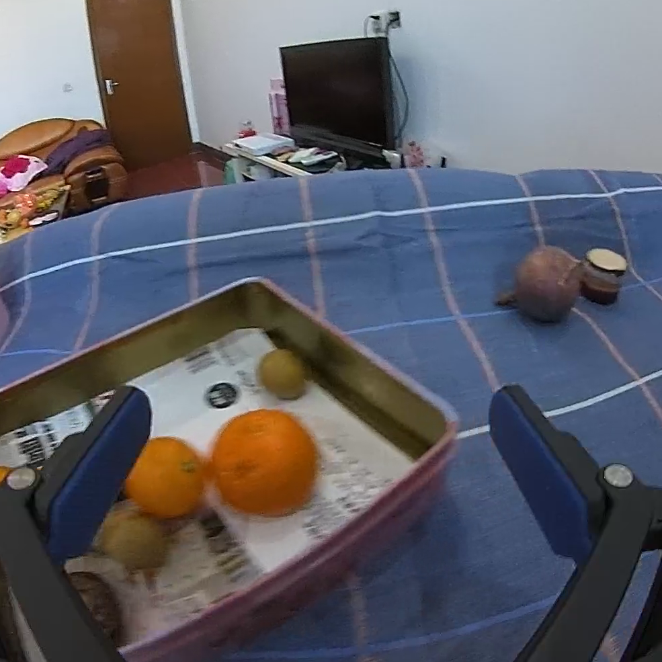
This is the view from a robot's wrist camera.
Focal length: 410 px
The true width of the kiwi at [283, 375] is 1.1 in.
Checking the blue checked cloth against the kiwi at [283, 375], the farther from the camera turns out to be the blue checked cloth.
